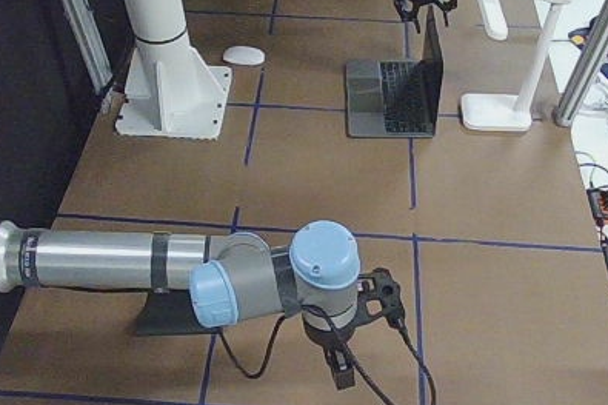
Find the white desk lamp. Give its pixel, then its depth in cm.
(513, 111), 144.2 cm
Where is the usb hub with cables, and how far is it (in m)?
(602, 197), 1.393 m
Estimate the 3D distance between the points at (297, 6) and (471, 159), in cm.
76.5
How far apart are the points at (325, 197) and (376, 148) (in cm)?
20.3
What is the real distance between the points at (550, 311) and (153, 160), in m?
0.95
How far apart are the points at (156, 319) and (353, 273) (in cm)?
58.9
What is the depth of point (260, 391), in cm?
103.7
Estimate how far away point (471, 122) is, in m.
1.44
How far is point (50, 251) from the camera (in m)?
0.73
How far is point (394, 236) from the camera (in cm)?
124.3
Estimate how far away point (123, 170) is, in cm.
135.2
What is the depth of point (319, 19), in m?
1.70
